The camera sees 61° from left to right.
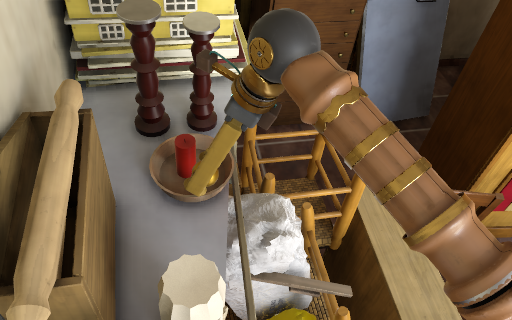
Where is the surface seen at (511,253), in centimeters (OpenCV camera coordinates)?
(26.6, 9.7, 45.4)

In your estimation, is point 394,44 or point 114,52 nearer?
point 114,52

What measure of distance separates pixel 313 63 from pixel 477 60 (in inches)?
72.08

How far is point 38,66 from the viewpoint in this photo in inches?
31.61

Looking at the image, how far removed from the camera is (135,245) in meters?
0.812

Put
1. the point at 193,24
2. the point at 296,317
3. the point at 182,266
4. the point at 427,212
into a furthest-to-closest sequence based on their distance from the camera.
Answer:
the point at 296,317 → the point at 193,24 → the point at 182,266 → the point at 427,212

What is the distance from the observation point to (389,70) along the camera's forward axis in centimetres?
282.8

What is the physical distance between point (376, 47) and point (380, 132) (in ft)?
7.867

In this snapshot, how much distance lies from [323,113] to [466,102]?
1879 mm

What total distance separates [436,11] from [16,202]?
2.720 metres

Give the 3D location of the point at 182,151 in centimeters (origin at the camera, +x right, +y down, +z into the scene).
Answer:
(-14.5, -1.7, 85.9)

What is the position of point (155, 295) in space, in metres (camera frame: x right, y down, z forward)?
(-0.173, 0.233, 0.752)

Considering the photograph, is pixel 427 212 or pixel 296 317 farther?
pixel 296 317

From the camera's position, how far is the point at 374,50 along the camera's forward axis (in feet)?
8.945

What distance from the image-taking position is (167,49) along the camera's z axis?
105.3cm

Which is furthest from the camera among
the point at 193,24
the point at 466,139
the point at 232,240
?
the point at 466,139

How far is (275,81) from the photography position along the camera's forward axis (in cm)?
56.8

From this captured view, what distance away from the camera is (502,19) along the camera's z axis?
6.133ft

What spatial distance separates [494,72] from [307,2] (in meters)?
0.958

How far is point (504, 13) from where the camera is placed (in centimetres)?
185.7

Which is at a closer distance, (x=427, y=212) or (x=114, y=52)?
(x=427, y=212)

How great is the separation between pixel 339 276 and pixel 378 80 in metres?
1.524

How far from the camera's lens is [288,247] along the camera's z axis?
1009mm
